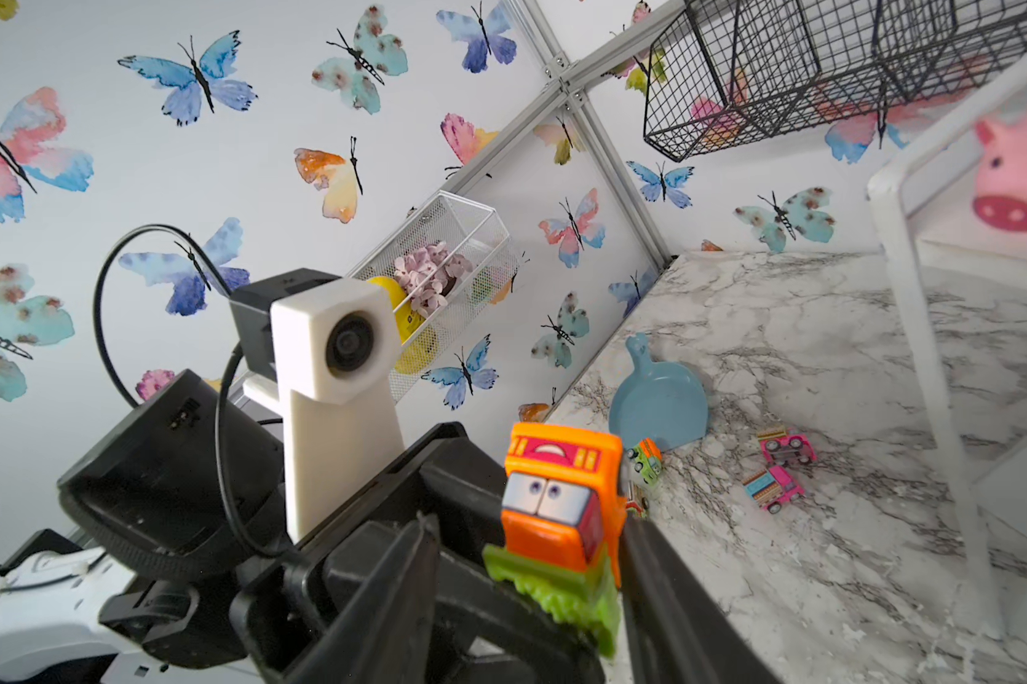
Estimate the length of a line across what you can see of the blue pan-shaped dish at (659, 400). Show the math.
Actual span ≈ 13.4 cm
Edges: (619, 387), (708, 408)
Span in the image = √((708 − 619)² + (408 − 387)²) = 91 px
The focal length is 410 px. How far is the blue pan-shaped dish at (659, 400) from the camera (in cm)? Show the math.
Distance = focal length × actual span / span in the image = 410 × 13.4 / 91 = 60.4 cm
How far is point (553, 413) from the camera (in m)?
0.746
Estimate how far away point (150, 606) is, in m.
0.194
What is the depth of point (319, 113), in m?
0.610
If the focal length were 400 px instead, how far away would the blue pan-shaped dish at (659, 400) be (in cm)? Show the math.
Distance = focal length × actual span / span in the image = 400 × 13.4 / 91 = 58.9 cm
